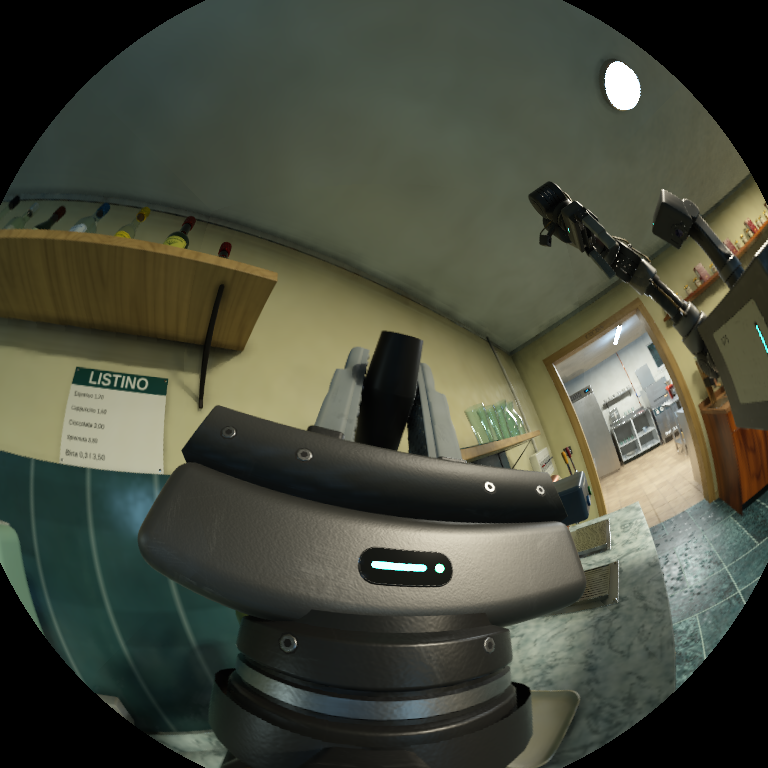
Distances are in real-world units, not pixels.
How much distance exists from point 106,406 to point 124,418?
0.051 meters

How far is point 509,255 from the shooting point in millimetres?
1255

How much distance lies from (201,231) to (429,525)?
1023mm

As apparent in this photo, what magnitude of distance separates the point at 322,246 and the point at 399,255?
378mm

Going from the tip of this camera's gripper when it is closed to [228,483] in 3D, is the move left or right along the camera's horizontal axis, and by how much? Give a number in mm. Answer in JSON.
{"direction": "left", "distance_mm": 35}

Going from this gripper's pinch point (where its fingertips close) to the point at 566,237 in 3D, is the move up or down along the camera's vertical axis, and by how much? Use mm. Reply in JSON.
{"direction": "up", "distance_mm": 334}

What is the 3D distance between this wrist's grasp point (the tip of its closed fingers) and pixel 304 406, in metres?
0.518

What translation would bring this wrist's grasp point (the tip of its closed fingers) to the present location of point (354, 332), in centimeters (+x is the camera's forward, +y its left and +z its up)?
(75.4, 10.9, 17.7)

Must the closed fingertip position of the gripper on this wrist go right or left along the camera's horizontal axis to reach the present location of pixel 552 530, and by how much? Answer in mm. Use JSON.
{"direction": "right", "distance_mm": 45}

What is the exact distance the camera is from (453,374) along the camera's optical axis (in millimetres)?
1292

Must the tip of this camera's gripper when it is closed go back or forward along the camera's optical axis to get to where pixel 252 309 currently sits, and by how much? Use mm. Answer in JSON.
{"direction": "forward", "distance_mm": 309}

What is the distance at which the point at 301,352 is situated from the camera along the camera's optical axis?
0.699m

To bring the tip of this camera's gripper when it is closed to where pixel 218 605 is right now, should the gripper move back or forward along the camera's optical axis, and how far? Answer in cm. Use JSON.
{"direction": "forward", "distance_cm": 11.0}

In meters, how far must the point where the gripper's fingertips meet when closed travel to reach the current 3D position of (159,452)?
0.478

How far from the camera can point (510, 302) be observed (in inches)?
67.23

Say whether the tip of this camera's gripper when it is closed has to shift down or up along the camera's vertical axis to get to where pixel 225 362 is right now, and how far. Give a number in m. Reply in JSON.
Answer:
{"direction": "up", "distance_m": 0.042}

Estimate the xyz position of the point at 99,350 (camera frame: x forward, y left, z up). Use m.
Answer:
(0.295, 0.609, 0.072)

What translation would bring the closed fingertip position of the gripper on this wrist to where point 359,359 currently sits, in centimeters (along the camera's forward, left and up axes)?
(-2.2, 1.5, 0.4)

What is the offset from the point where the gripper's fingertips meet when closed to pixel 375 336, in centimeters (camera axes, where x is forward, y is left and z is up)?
(83.0, 3.6, 17.6)

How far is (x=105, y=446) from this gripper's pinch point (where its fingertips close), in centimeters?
53.3
